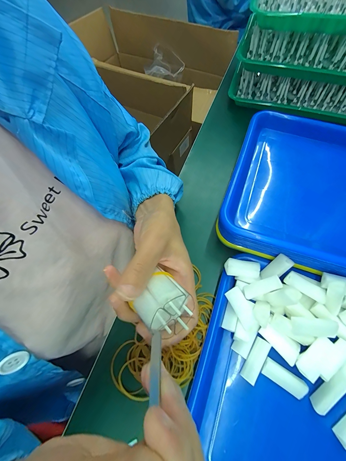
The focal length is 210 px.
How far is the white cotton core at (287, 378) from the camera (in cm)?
23.1
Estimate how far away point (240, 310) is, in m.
0.249
